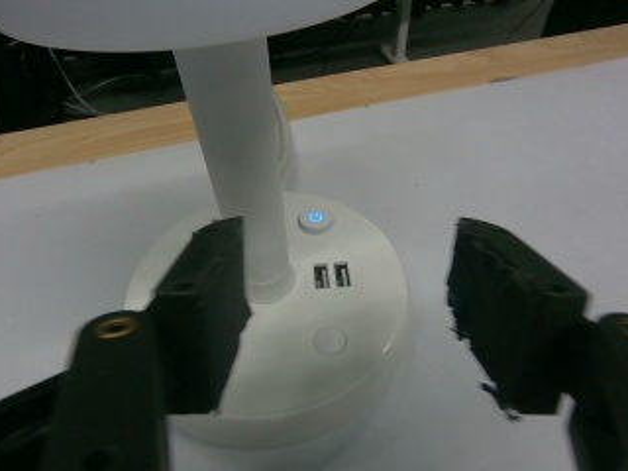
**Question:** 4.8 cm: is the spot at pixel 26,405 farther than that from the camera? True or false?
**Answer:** true

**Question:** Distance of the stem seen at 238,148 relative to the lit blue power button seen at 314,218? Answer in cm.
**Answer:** Just about 8.2 cm.

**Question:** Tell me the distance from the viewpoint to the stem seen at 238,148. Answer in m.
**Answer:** Approximately 0.118 m.

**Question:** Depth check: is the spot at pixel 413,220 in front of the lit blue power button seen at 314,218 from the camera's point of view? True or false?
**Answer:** false

